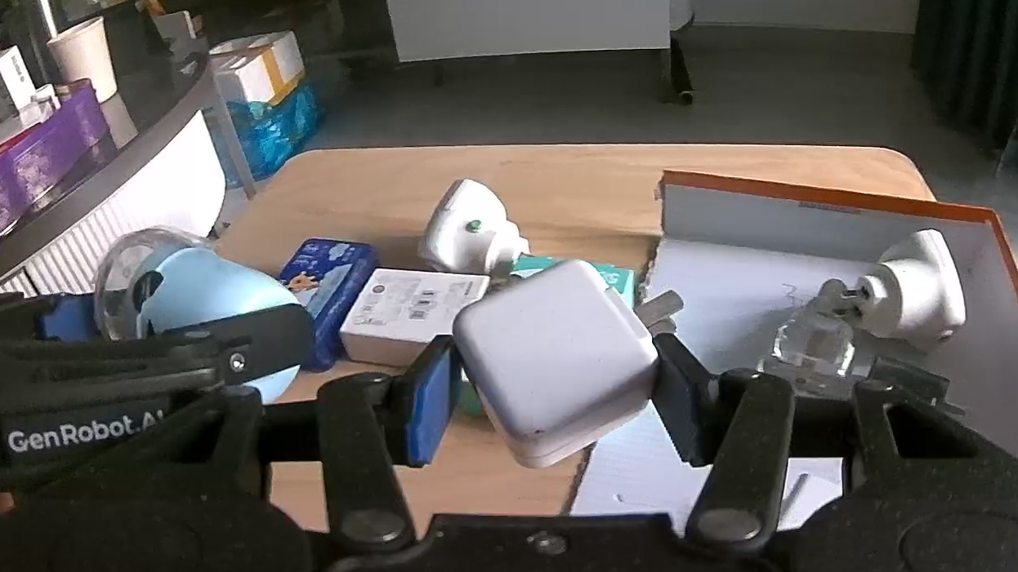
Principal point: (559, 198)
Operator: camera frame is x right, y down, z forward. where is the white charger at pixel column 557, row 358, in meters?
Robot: (0.001, 0.031, 0.122)
